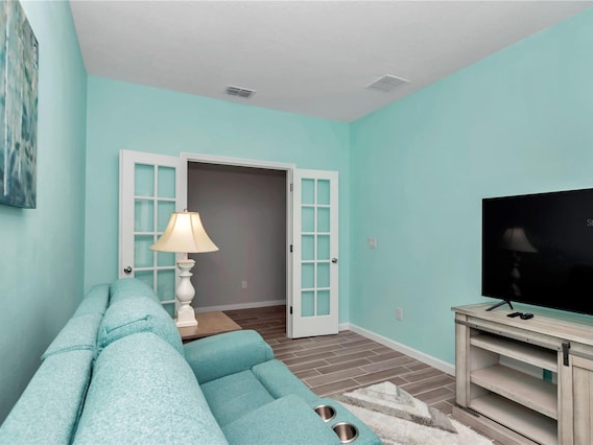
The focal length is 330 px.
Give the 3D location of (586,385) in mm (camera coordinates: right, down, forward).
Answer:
(1444, 815, 1661)

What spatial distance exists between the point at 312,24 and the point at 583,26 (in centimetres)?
180

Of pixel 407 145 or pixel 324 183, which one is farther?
pixel 324 183

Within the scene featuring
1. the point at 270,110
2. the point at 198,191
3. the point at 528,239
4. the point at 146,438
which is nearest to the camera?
the point at 146,438

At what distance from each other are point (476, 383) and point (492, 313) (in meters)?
0.50

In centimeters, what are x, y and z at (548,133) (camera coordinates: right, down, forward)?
(181, -64, 239)

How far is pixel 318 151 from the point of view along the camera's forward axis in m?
4.30

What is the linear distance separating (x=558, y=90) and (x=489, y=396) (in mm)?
2214

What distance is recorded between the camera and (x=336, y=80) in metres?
3.21

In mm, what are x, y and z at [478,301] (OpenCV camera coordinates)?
(1528, 662, 2777)

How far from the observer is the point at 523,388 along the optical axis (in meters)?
2.07

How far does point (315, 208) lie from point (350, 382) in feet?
6.98

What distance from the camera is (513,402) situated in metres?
2.27

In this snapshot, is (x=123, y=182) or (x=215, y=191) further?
(x=215, y=191)

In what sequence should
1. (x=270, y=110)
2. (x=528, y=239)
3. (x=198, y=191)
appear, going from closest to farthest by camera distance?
1. (x=528, y=239)
2. (x=270, y=110)
3. (x=198, y=191)

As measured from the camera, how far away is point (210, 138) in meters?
3.63

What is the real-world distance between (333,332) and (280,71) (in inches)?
122

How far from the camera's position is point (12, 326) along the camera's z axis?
1.04 metres

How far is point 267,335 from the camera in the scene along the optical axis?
4134mm

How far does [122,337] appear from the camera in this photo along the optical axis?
1.02m

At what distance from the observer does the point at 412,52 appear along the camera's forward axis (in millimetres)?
2699

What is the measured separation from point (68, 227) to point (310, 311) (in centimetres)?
286

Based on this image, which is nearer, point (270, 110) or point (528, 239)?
point (528, 239)
